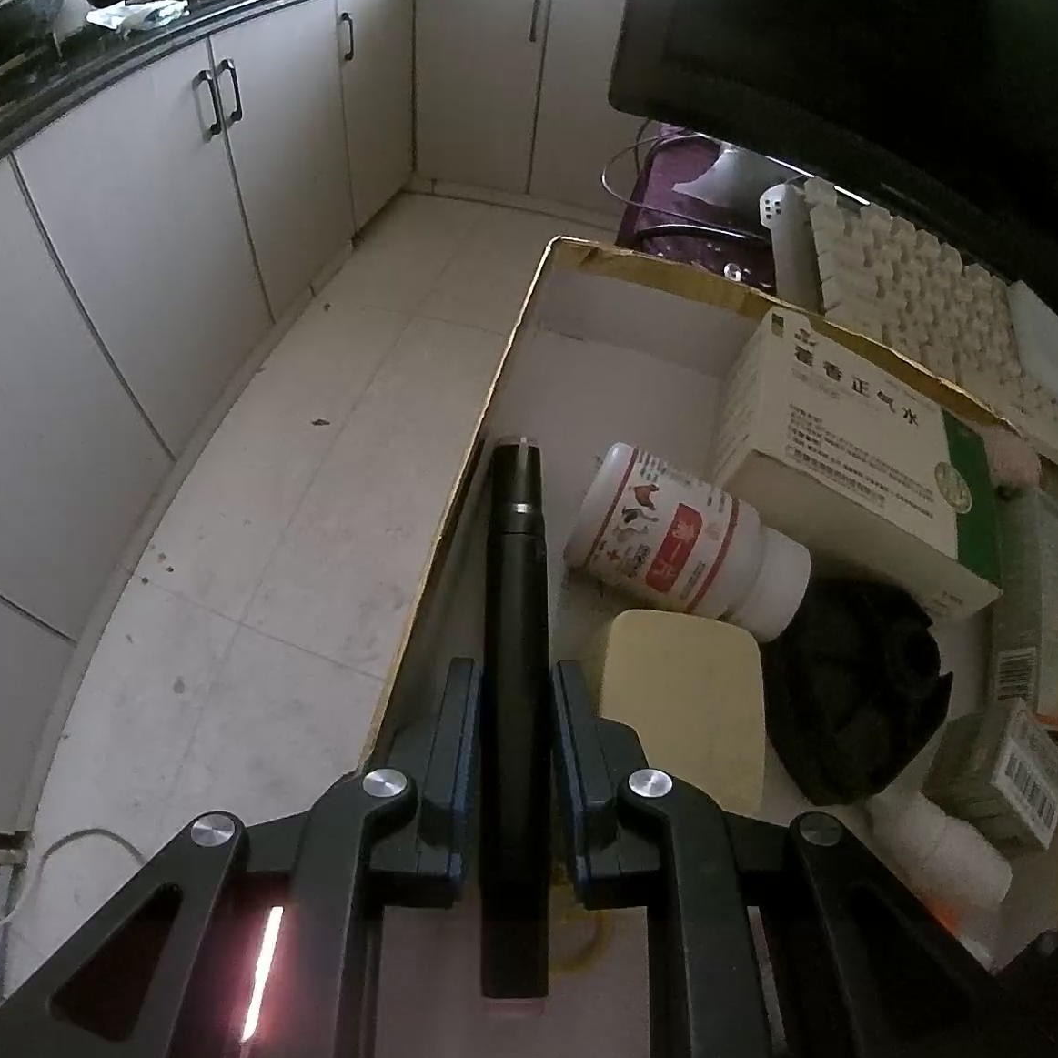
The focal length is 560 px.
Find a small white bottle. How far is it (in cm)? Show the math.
Location: (656, 533)
Edges: (665, 608), (720, 489)
Span in pixels = sqrt((720 - 665)^2 + (608 - 489)^2) = 131 px
Physical span: about 3.2 cm
Depth = focal length * physical span / span in pixels = 560 * 3.2 / 131 = 13.7 cm
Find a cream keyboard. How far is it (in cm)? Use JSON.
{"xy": [879, 275], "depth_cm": 20.4}
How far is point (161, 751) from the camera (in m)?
0.72
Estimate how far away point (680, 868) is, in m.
0.06
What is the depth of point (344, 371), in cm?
107.4
